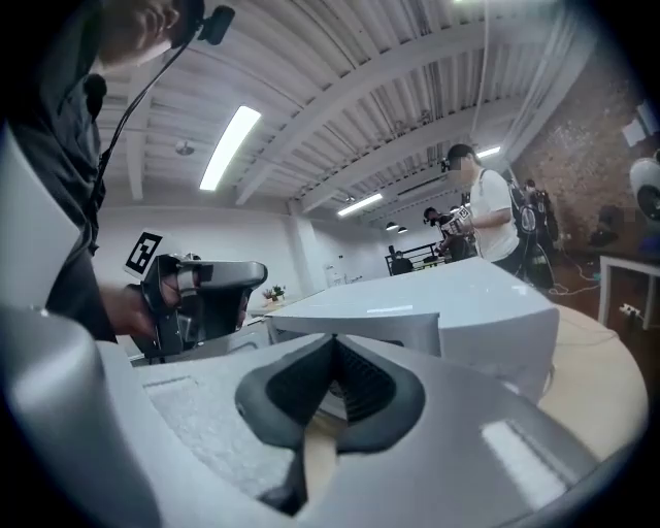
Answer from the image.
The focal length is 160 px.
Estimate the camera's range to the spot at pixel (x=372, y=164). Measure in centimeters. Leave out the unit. 250.5
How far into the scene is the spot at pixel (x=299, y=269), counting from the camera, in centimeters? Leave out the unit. 346.8
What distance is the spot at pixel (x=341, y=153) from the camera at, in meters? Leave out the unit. 2.365
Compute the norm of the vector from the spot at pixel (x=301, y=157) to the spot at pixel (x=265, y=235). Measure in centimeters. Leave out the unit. 161.0
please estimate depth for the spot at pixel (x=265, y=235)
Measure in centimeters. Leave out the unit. 293.6
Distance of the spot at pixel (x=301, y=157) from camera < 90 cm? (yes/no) No
